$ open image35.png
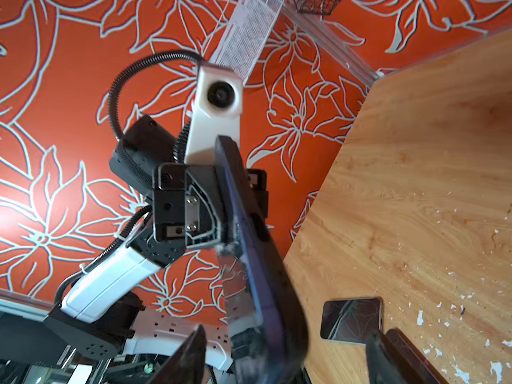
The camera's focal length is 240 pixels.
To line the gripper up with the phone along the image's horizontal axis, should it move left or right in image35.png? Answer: right
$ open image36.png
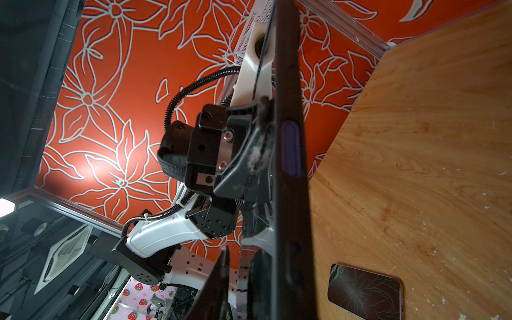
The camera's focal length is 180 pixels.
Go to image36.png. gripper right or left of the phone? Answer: left
